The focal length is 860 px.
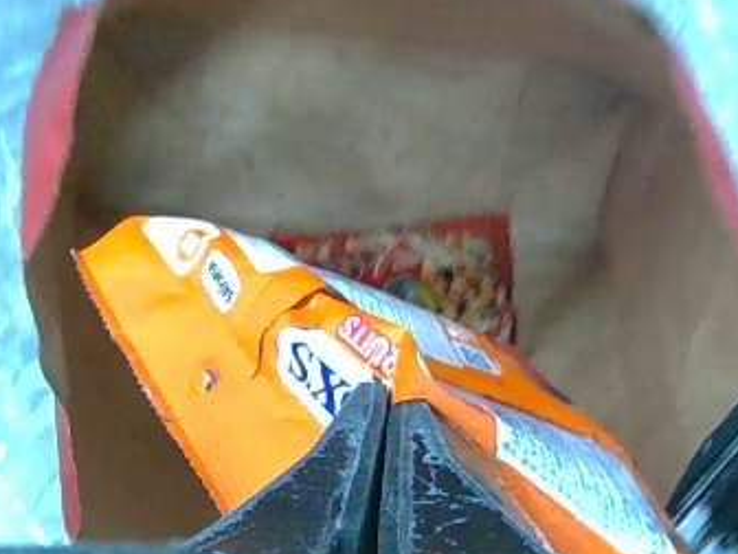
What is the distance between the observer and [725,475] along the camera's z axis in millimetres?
469

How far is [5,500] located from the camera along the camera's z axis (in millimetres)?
444

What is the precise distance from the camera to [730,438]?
0.480 m

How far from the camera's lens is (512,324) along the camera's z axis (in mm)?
421

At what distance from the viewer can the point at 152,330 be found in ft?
0.631

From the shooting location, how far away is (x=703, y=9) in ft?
2.027

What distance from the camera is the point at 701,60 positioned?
0.599m

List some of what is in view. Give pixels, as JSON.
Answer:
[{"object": "dark-red snack packet", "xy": [407, 258]}, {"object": "orange chip packet", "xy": [255, 388]}]

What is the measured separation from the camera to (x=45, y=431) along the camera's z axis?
459mm
